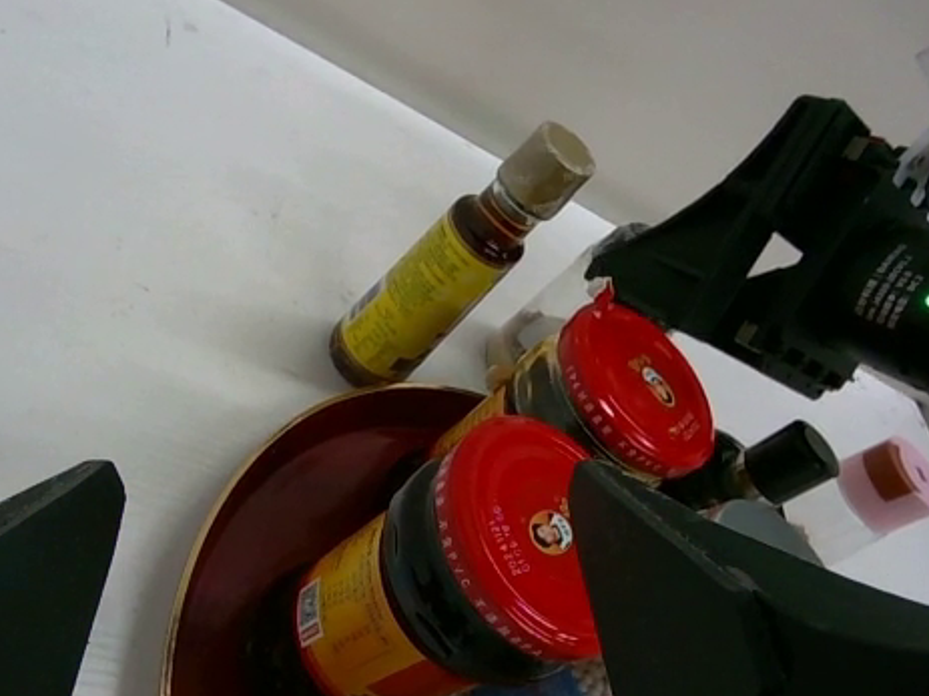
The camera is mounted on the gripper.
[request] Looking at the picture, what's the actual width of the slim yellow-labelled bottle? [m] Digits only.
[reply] 0.034
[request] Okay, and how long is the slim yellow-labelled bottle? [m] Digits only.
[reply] 0.151
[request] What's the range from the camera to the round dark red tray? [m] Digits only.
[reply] 0.344
